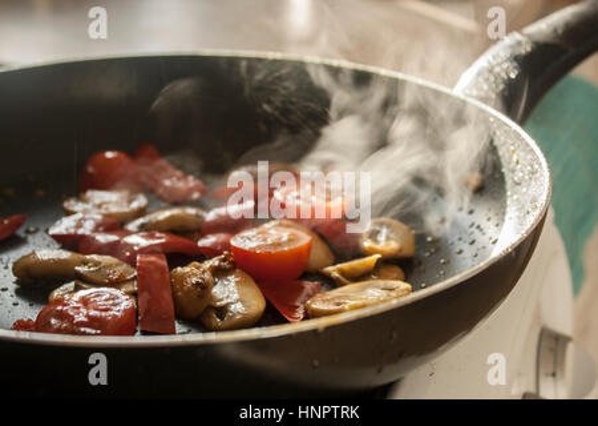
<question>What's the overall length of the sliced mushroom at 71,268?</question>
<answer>close to 5.1 centimetres</answer>
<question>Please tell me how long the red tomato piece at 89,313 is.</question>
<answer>I'd put the red tomato piece at 89,313 at 3.6 centimetres.</answer>
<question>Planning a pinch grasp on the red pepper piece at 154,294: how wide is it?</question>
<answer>About 1.4 centimetres across.</answer>
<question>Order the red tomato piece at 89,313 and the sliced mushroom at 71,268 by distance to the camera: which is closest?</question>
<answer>Closer: the red tomato piece</answer>
